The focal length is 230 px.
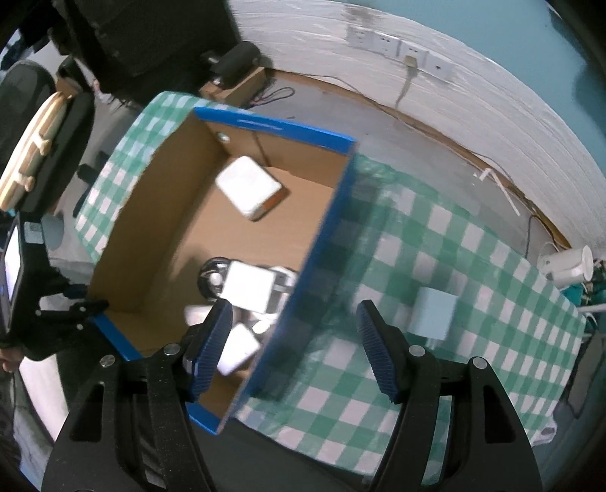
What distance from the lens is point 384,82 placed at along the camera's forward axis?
2.076 ft

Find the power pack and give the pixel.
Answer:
(248, 186)

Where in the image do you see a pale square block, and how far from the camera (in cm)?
(432, 312), 23.7 cm

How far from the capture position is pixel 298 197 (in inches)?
12.63

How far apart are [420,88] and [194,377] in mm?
878

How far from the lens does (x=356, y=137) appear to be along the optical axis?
757mm

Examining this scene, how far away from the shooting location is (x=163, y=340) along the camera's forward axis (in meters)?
0.27

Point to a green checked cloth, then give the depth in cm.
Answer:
[436,242], 27.2 cm

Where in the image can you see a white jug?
(568, 263)

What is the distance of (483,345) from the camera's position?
9.47 inches

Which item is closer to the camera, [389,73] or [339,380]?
[339,380]

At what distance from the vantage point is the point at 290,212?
1.042ft

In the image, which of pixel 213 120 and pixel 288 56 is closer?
pixel 213 120

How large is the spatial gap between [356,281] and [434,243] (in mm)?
122

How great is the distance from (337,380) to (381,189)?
25.4cm

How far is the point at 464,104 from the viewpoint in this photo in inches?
19.44

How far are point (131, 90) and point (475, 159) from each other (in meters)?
1.38

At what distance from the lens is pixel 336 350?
0.26 m

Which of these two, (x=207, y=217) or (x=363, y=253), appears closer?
(x=363, y=253)

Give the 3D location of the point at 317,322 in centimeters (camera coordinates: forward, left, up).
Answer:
(26.9, -2.9, -9.2)

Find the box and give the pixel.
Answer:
(326, 235)

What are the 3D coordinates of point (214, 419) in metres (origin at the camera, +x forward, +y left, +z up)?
(0.169, 0.076, -0.167)
